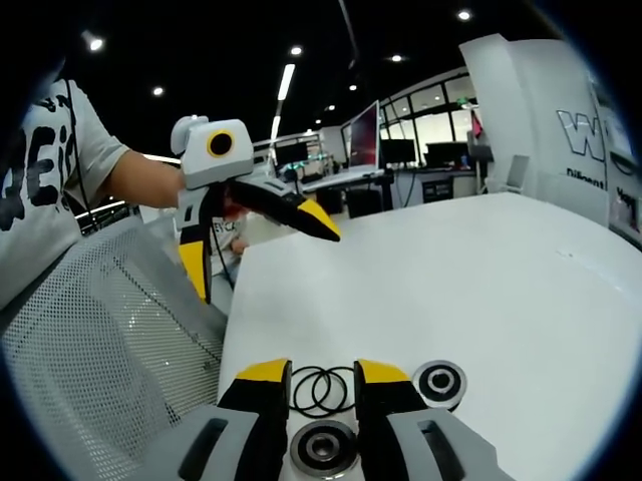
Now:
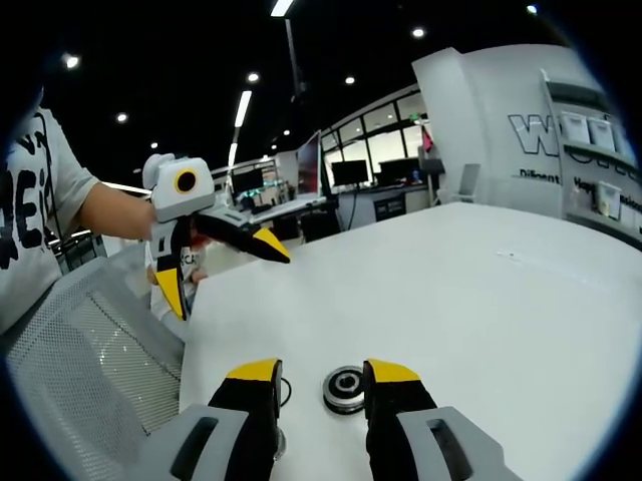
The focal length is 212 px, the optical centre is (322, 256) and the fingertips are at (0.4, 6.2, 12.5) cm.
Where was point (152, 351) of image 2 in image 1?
[187, 324]
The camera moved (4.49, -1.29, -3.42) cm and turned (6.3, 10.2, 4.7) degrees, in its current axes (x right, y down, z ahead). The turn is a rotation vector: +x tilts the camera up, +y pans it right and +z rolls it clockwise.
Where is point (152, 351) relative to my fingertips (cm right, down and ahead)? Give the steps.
In image 1: (187, 324)
Lens distortion: too large to triangulate
Depth by eye ≈ 19.3 cm
Right of the camera ≈ -22.5 cm
Down from the camera ≈ 12.6 cm
From the fingertips = (right, down, depth) - fingertips = (-22.5, 12.6, 19.3) - (0.4, 6.2, 12.5) = (-22.9, 6.4, 6.8) cm
Would closing now pinch that exact spot? no
